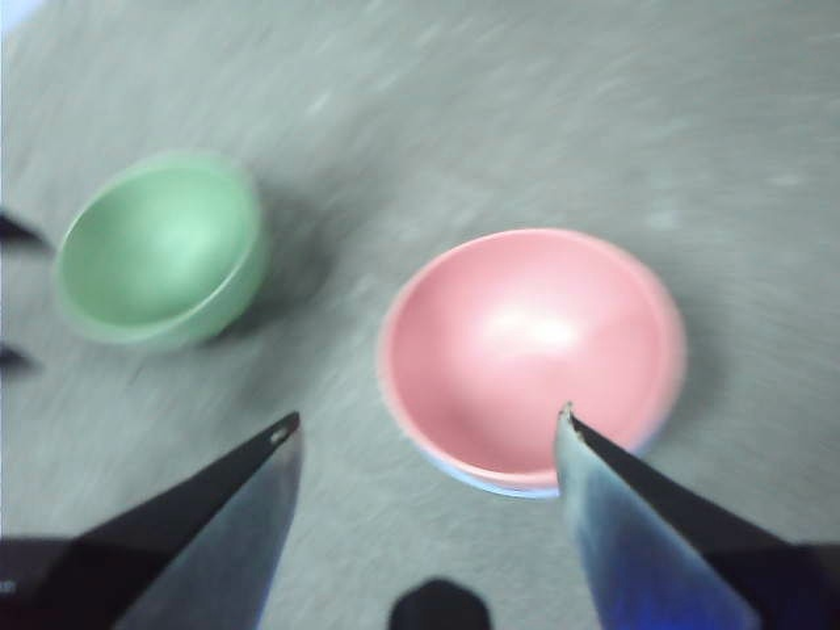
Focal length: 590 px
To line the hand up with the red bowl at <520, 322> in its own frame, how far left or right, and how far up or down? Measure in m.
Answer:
right: 0.059 m / down: 0.070 m
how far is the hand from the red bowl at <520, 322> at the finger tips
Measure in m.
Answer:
0.254 m
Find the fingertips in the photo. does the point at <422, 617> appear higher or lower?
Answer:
lower
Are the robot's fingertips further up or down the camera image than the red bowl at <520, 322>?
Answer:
down
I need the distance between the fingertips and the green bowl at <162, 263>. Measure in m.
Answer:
0.408 m
